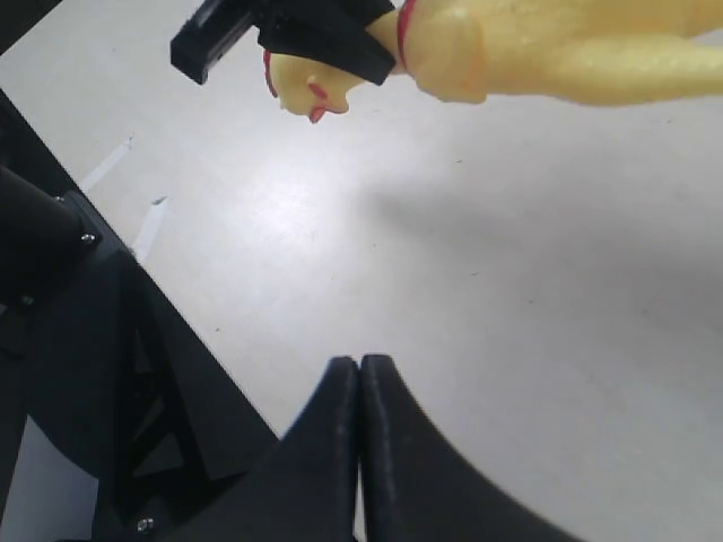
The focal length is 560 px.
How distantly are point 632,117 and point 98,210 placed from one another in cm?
47.6

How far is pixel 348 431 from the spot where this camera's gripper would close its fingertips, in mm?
34

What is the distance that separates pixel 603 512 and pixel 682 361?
8.9 centimetres

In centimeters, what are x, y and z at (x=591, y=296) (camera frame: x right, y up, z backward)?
(13.8, -2.9, -33.4)

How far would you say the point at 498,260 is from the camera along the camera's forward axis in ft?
1.208

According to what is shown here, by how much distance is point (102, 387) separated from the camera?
440 mm

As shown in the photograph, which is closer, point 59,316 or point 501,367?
point 501,367

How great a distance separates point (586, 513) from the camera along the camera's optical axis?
284 mm

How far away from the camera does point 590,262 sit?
1.131 feet

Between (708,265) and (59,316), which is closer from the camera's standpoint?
(708,265)

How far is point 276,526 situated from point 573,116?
0.396 meters

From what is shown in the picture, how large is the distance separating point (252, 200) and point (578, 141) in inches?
10.36

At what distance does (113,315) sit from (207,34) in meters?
0.278

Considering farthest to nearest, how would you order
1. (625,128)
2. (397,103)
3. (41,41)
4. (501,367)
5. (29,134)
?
1. (41,41)
2. (29,134)
3. (397,103)
4. (625,128)
5. (501,367)

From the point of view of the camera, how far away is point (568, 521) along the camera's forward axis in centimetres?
28.5

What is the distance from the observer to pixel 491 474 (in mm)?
308

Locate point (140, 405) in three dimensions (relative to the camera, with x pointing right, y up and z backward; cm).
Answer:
(-18.9, -13.7, -48.3)

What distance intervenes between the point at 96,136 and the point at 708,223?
22.96 inches

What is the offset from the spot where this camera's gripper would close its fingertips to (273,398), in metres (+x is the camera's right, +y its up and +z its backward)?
(-0.058, -0.071, -0.261)

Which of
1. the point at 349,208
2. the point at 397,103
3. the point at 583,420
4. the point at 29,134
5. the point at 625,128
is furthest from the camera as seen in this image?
the point at 29,134

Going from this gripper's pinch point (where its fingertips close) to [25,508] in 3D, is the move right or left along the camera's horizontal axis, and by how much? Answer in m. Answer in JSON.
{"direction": "left", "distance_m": 0.192}

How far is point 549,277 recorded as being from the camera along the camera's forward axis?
1.147 ft

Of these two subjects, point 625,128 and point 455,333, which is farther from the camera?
point 625,128

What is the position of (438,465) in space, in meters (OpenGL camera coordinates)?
(0.011, -0.029, -0.075)

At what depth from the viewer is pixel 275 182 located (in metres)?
0.481

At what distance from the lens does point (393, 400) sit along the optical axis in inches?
3.70

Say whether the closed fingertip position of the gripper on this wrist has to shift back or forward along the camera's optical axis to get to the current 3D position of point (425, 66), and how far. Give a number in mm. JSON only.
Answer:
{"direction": "forward", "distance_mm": 132}
